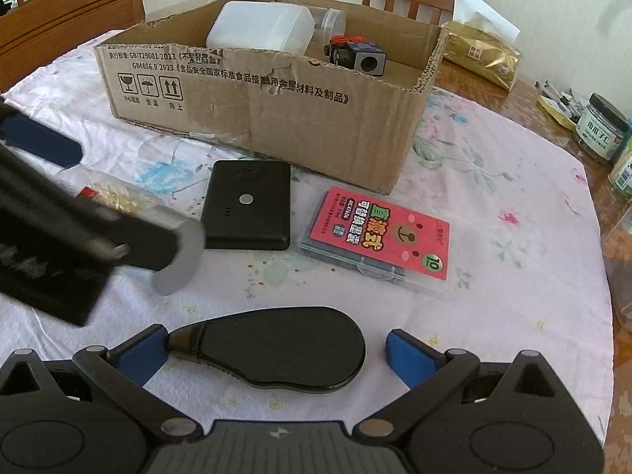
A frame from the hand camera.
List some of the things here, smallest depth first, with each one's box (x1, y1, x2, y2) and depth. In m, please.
1. black oval case: [168, 307, 365, 393]; 0.132 m
2. black rectangular device: [202, 160, 291, 250]; 0.188 m
3. white plastic container: [207, 1, 315, 55]; 0.233 m
4. white plastic container: [308, 7, 346, 46]; 0.294 m
5. gold tissue pack: [444, 21, 521, 91]; 0.351 m

